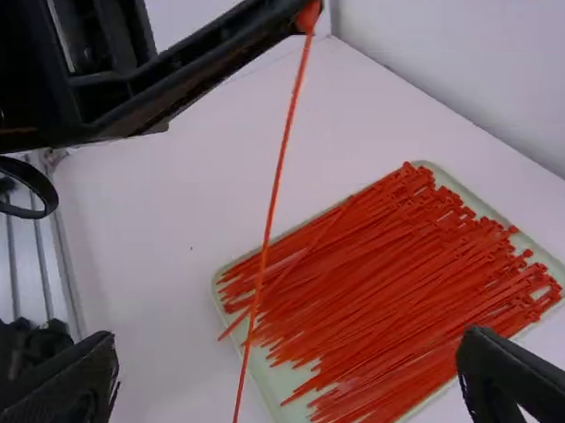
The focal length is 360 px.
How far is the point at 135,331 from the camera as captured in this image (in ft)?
1.490

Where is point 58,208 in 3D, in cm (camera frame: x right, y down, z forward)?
(-37.4, -0.5, 60.6)

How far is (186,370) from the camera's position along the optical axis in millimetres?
417

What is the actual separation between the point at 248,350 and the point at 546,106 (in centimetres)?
52.0

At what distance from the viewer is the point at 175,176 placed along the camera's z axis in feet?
2.024

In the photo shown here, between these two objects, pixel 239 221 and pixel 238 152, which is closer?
pixel 239 221

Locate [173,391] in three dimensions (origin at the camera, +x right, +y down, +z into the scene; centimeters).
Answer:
(-12.3, 20.3, 40.4)

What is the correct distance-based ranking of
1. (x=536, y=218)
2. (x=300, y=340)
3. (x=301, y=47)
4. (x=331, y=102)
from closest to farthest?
(x=300, y=340) → (x=536, y=218) → (x=331, y=102) → (x=301, y=47)

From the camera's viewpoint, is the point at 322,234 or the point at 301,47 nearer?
the point at 322,234

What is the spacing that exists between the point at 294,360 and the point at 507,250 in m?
0.294

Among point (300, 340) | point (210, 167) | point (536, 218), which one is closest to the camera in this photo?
point (300, 340)

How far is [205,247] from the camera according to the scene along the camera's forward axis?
20.38 inches

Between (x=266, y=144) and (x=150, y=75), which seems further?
(x=266, y=144)

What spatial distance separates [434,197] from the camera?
0.506 m

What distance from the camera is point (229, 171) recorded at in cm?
60.5

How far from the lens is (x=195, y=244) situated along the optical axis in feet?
1.718

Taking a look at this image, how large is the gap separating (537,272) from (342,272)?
0.752ft

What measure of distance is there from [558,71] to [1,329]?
0.683m

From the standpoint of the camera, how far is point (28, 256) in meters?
0.509

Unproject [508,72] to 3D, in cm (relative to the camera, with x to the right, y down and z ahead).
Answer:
(33.4, -20.6, 52.8)

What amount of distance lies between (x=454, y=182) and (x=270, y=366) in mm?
360

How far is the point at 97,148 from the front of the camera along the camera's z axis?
695 mm

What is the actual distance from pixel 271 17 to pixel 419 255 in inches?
16.39
